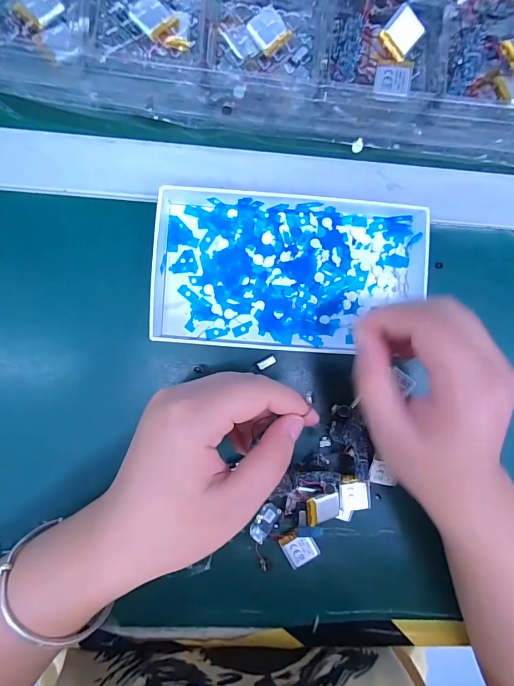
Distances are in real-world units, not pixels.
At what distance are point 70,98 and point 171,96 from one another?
0.068 meters

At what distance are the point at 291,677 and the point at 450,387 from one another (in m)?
0.212

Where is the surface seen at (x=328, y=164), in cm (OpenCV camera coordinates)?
(5.1, -12.7, 27.2)

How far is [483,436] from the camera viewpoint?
17.2 centimetres

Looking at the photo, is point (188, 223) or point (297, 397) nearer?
point (297, 397)

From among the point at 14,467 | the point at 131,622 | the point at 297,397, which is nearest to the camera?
the point at 297,397

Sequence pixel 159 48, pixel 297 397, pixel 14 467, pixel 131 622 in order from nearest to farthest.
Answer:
pixel 297 397, pixel 159 48, pixel 131 622, pixel 14 467

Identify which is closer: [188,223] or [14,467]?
[188,223]

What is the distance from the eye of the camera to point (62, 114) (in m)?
0.264

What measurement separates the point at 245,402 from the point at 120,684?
0.192m

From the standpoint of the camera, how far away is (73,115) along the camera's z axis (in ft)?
0.861

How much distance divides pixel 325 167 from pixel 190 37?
4.54 inches

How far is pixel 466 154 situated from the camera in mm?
269

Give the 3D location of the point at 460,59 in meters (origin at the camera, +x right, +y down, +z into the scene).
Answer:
(0.125, -0.174, 0.233)

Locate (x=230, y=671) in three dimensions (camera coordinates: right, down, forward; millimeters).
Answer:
(-17, 209, 243)

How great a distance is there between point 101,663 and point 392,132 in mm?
397

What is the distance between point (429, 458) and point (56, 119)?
1.058 ft

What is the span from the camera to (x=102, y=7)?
0.224 meters

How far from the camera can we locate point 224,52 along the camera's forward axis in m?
0.231

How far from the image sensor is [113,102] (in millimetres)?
249

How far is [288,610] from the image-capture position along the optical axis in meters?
0.266

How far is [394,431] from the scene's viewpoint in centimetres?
19.1

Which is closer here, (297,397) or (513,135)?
(297,397)
